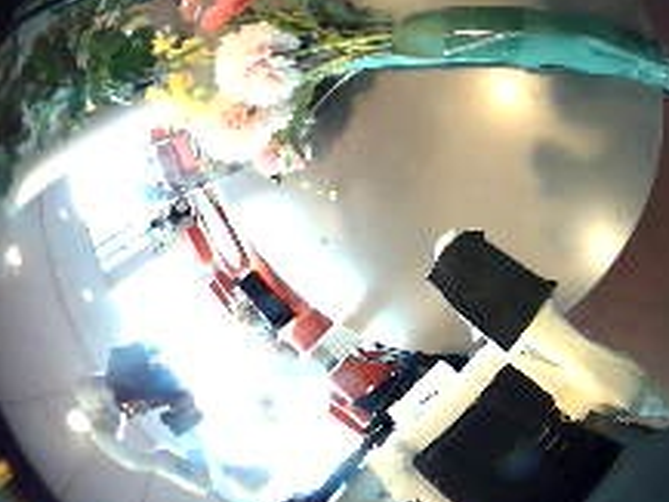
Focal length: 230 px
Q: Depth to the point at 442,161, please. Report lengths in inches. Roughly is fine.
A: 8 in
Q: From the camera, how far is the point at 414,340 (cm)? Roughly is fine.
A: 40 cm
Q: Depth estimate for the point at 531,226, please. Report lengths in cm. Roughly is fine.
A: 16 cm
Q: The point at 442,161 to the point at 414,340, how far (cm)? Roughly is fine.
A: 33 cm
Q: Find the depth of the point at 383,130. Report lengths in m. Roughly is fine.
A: 0.22 m
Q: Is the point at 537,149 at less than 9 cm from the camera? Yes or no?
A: no
